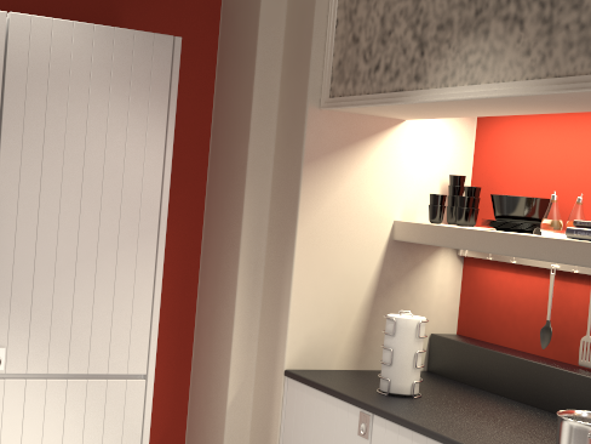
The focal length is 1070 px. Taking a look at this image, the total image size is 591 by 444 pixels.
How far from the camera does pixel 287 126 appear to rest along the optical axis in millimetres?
4463

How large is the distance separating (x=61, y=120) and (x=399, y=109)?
1255mm

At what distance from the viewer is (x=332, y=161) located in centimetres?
439

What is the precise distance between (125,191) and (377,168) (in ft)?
3.64

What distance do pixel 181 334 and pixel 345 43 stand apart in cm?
156

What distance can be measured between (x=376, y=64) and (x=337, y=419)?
51.8 inches

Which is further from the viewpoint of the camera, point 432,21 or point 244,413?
point 244,413

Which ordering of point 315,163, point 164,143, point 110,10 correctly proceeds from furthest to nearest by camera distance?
point 110,10, point 315,163, point 164,143

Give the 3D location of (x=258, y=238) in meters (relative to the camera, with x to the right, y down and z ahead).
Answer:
(-0.16, 0.07, 4.56)

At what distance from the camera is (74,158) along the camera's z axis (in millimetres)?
3866

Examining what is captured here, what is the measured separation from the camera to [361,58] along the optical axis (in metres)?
4.11

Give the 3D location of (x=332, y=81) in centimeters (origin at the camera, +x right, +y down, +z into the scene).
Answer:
(15, -56, 430)

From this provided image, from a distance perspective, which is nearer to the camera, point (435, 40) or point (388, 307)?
point (435, 40)

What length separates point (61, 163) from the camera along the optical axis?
3843 millimetres

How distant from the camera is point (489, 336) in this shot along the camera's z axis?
4.52 meters

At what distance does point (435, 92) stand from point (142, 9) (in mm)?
1640

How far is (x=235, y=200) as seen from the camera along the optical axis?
4601mm

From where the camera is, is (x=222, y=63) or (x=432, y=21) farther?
(x=222, y=63)

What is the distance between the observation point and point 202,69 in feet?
15.9

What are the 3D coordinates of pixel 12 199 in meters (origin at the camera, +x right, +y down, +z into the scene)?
(-1.00, -0.08, 3.77)

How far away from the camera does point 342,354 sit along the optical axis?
447 centimetres

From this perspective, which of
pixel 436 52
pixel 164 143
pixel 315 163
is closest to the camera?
pixel 436 52

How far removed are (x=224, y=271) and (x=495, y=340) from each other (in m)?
1.18
